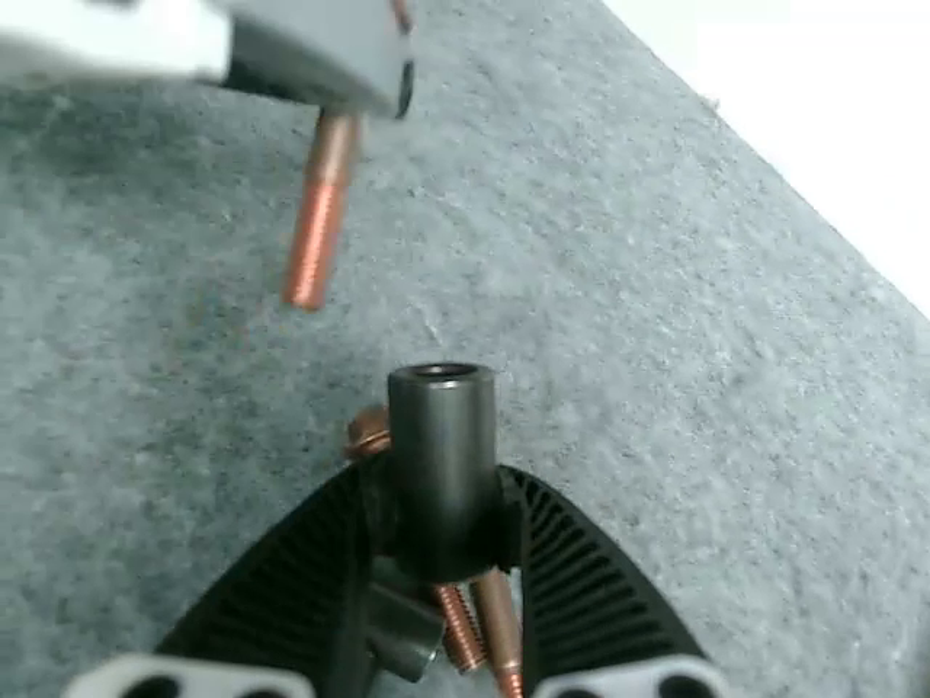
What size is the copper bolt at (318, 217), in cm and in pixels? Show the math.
Real size: about 4.2 cm
Opposite edges: (299, 307), (341, 112)
Apparent size = sqrt((341 - 299)^2 + (307 - 112)^2) = 199 px
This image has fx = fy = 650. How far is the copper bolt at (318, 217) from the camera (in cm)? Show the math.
Depth = focal length * real size / apparent size = 650 * 4.2 / 199 = 13.7 cm
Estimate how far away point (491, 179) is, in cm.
29.1
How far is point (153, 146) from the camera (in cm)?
22.3
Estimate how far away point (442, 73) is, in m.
0.323
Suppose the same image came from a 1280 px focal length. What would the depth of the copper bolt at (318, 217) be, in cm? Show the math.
Depth = focal length * real size / apparent size = 1280 * 4.2 / 199 = 27.0 cm
